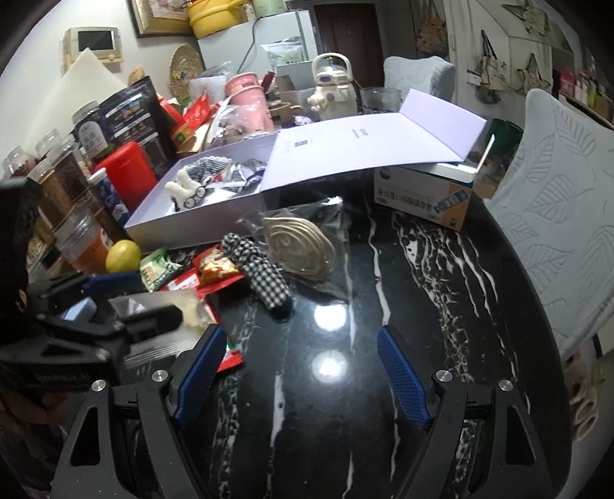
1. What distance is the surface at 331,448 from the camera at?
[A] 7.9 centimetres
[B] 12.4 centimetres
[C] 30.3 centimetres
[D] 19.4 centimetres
B
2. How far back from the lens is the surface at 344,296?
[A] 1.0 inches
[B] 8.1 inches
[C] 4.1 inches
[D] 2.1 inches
B
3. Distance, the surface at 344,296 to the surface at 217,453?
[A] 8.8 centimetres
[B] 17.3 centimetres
B
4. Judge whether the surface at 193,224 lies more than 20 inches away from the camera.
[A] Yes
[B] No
B
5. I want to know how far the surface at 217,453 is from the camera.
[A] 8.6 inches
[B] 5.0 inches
B
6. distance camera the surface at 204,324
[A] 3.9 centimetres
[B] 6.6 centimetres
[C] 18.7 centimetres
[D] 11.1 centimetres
C
